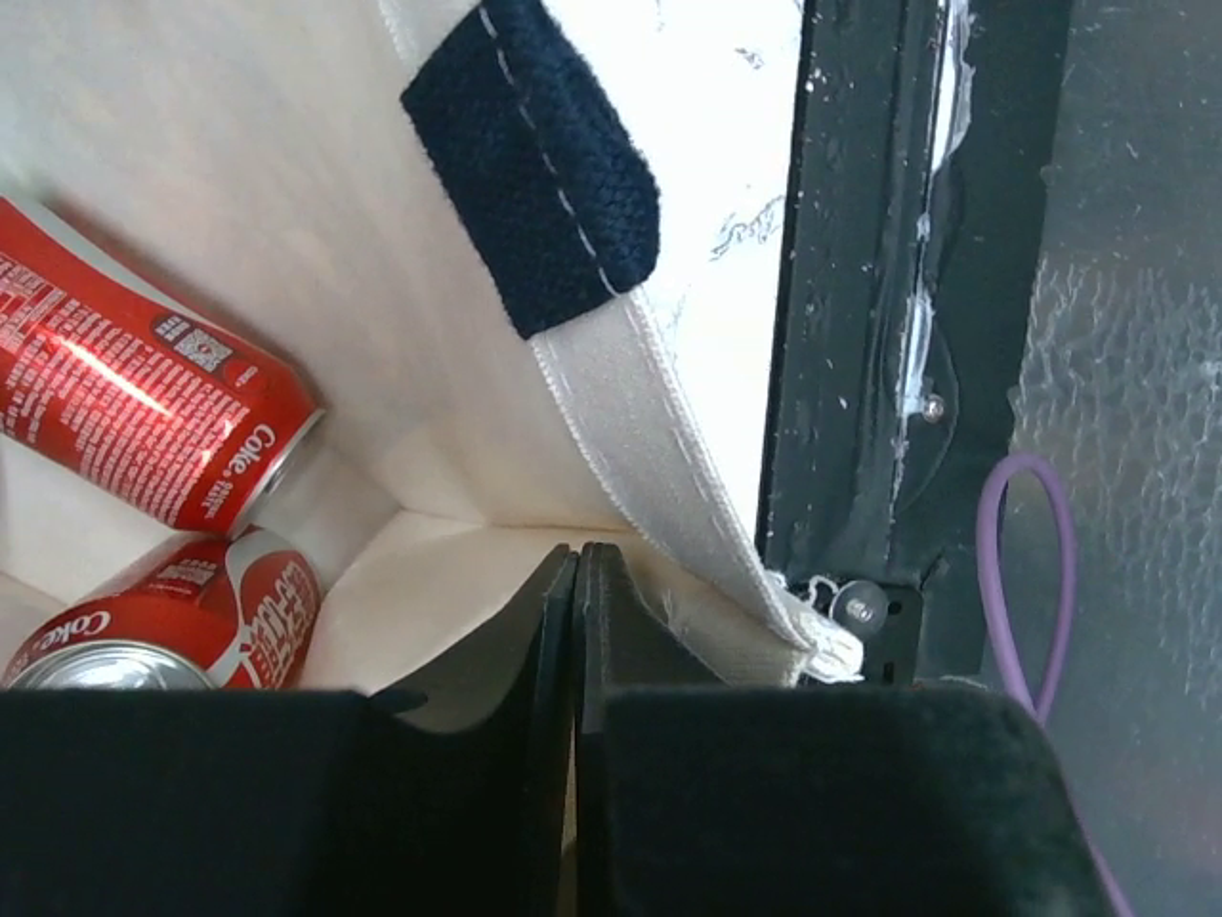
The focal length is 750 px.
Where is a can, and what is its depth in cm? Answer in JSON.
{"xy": [128, 390], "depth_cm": 21.5}
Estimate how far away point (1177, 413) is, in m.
0.38
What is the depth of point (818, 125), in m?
0.32
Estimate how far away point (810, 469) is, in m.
0.34
